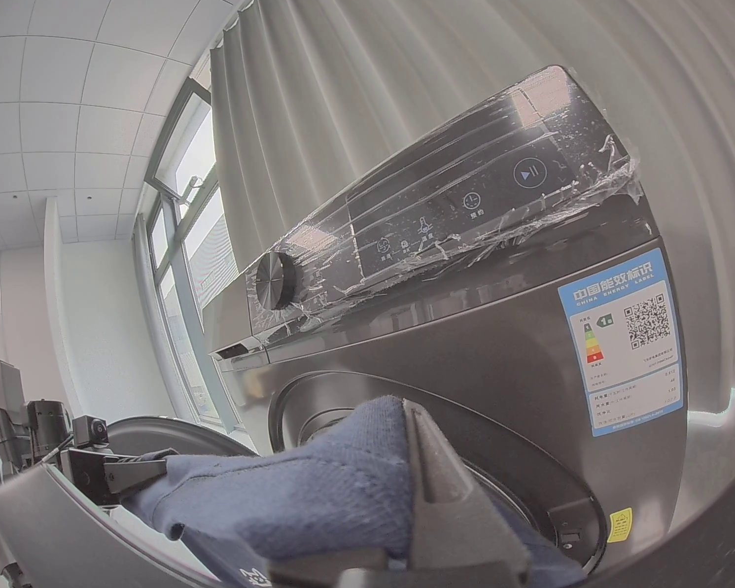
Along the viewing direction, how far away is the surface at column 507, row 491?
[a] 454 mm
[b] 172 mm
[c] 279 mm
[b]
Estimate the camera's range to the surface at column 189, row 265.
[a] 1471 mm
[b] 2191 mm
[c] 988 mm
[b]
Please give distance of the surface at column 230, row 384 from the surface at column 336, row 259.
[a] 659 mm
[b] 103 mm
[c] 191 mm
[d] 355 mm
[d]
